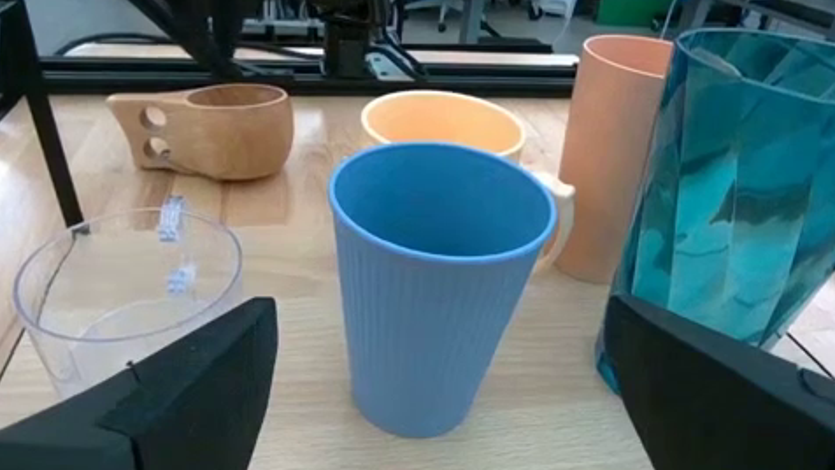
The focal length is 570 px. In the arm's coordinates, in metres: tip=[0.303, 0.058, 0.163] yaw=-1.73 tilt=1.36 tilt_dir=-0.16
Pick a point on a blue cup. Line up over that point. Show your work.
Blue cup: at (446, 216)
Going straight down, the gripper lands: below the picture
Offset right in the picture ≈ 0.017 m
Offset up in the picture ≈ 0.129 m
Picture right, in the arm's axes = (cos(yaw), sin(yaw)) = (cos(-1.73), sin(-1.73)) = (-0.159, -0.987)
Picture up, in the arm's axes = (-sin(yaw), cos(yaw)) = (0.987, -0.159)
Move = offset right × picture right + offset up × picture up = 0.017 × (-0.159, -0.987) + 0.129 × (0.987, -0.159) = (0.125, -0.037) m
New position = tip + move = (0.303, 0.058) + (0.125, -0.037) = (0.428, 0.021) m
Length of the move = √(0.125² + (-0.037)²) = 0.130 m
Already lined up (within 0.02 m)? 0.130 ≥ 0.02, so no
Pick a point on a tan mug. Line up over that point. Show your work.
Tan mug: at (213, 132)
Going straight down, the gripper lands: below the picture
Offset right in the picture ≈ -0.148 m
Offset up in the picture ≈ 0.342 m
Picture right, in the arm's axes = (cos(yaw), sin(yaw)) = (cos(-1.73), sin(-1.73)) = (-0.159, -0.987)
Picture up, in the arm's axes = (-sin(yaw), cos(yaw)) = (0.987, -0.159)
Move = offset right × picture right + offset up × picture up = -0.148 × (-0.159, -0.987) + 0.342 × (0.987, -0.159) = (0.361, 0.092) m
New position = tip + move = (0.303, 0.058) + (0.361, 0.092) = (0.664, 0.150) m
Length of the move = √(0.361² + 0.092²) = 0.373 m
Already lined up (within 0.02 m)? 0.373 ≥ 0.02, so no
